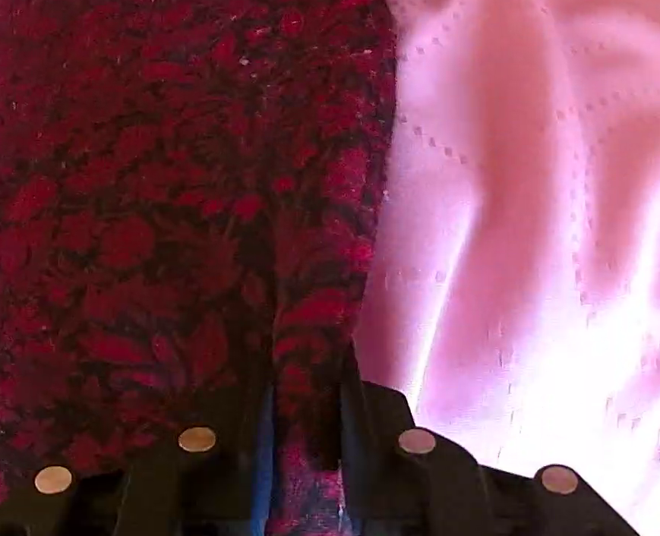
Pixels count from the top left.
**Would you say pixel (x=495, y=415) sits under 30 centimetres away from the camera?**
yes

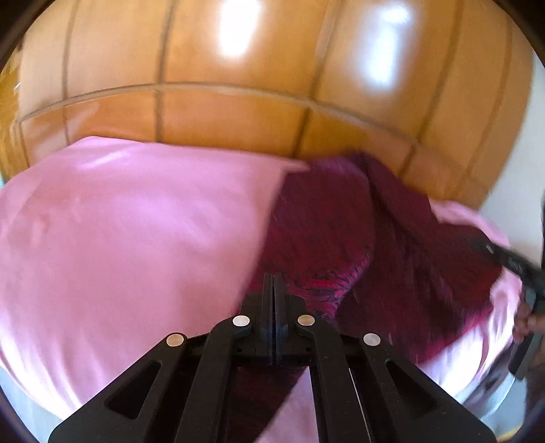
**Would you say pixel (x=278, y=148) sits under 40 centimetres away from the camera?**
no

